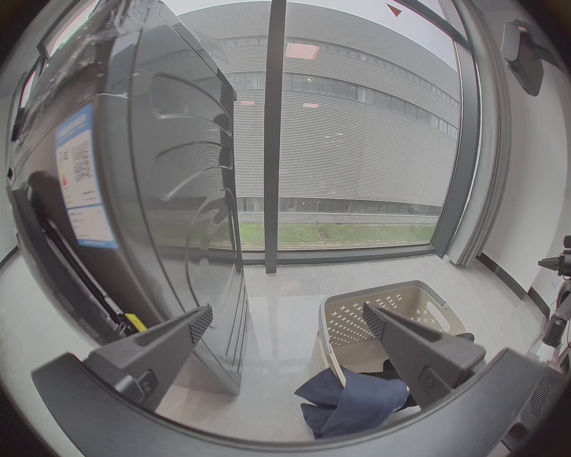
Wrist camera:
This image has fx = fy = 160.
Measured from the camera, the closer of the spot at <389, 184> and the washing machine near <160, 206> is the washing machine near <160, 206>.
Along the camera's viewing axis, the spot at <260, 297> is 772 millimetres out.
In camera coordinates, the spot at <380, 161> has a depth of 845 millimetres.
